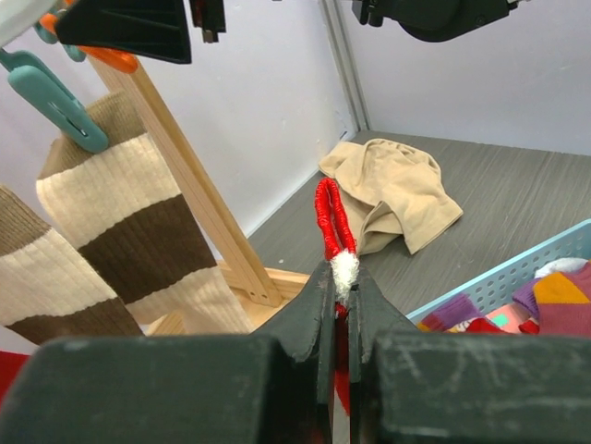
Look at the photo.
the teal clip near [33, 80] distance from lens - 7.6 inches
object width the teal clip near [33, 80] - 0.7 inches
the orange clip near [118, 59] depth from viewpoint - 10.7 inches
